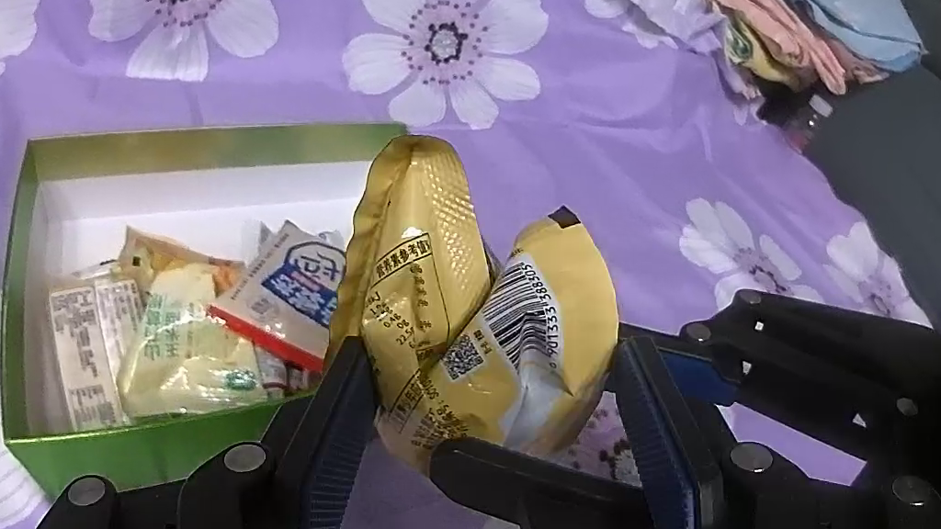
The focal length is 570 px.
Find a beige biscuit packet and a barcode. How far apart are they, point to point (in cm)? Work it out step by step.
Beige biscuit packet: at (507, 363), depth: about 10.5 cm
Barcode: at (523, 321), depth: about 10.9 cm
Gap in the image plane: about 0.8 cm
Depth gap = 10.9 - 10.5 = 0.4 cm
Straight-line distance = sqrt(gap in the image plane^2 + depth gap^2) = sqrt(0.8^2 + 0.4^2) = 0.9 cm
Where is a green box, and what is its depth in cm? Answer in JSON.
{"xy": [94, 185], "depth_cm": 29.4}
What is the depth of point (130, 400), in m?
0.203
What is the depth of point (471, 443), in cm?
9.8
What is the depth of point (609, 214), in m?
0.528
